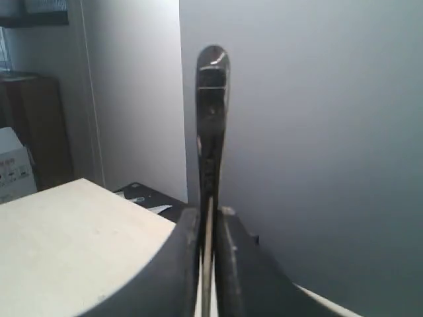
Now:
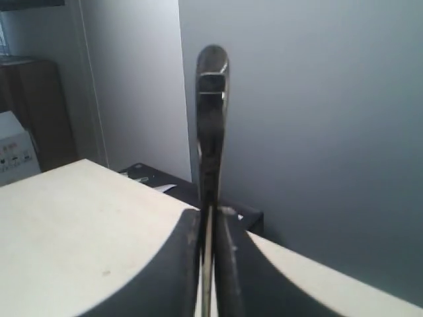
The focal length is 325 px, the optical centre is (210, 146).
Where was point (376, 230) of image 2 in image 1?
[368, 257]
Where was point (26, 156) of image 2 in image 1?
[23, 172]
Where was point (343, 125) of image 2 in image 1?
[336, 153]
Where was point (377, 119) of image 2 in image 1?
[368, 148]
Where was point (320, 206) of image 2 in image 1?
[313, 231]
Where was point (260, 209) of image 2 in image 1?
[256, 232]
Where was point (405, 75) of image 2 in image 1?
[395, 108]
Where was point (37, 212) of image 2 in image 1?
[33, 232]
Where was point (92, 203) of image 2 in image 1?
[88, 224]
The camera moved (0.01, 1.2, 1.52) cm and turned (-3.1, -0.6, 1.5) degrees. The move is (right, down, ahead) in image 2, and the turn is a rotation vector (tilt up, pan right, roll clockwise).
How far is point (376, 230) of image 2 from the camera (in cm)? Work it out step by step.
Same point in image 1: (368, 257)
Lens distortion: small
Corrected for the turn = (368, 257) rotated by (3.1, 0.6, -1.5) degrees = (372, 234)
Parallax in x = 372 - 376 = -4 px, too small to triangulate
Estimated depth ≈ 62.7 cm
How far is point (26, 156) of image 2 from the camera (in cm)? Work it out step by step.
Same point in image 1: (23, 172)
Lens distortion: small
Corrected for the turn = (23, 172) rotated by (3.1, 0.6, -1.5) degrees = (29, 159)
Parallax in x = 29 - 26 = 3 px, too small to triangulate
Estimated depth ≈ 144.9 cm
